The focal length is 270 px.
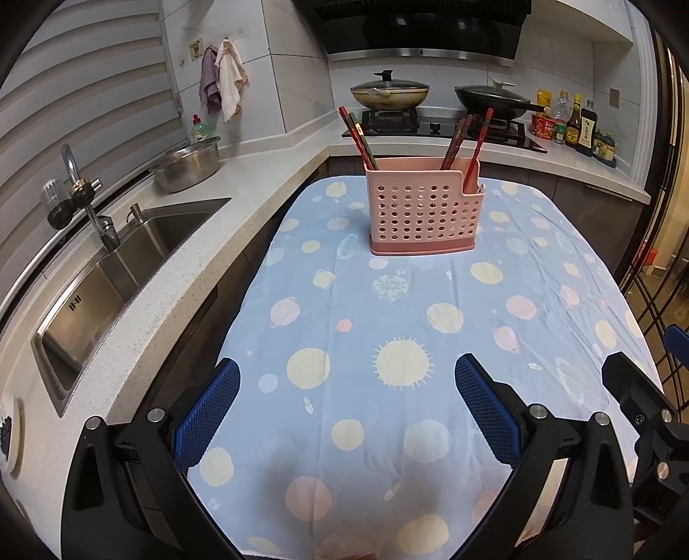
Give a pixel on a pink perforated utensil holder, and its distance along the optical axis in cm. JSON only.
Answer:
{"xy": [424, 206], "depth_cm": 36.2}

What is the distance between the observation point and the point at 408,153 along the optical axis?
73.3cm

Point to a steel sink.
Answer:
(112,267)

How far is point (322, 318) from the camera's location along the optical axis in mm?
345

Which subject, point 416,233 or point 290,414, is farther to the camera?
point 416,233

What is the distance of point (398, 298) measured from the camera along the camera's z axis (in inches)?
13.97

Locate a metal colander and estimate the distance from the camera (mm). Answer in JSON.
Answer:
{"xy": [190, 166], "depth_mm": 659}

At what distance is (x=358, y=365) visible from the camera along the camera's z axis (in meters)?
0.29

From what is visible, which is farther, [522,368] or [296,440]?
[522,368]

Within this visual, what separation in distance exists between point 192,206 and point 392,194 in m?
0.51

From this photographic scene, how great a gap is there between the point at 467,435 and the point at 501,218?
1.447 ft

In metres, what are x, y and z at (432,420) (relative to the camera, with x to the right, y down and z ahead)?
(0.088, 0.143, 0.231)

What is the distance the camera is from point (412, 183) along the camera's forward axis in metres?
0.34

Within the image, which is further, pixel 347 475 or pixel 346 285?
pixel 346 285

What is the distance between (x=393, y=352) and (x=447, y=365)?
0.07 m

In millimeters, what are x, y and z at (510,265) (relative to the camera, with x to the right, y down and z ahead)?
(272, -23, 376)

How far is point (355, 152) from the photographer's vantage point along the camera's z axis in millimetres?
774

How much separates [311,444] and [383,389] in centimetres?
9.7

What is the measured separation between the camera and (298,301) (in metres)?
0.37

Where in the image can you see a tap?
(81,189)

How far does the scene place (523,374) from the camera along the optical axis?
24.5 cm
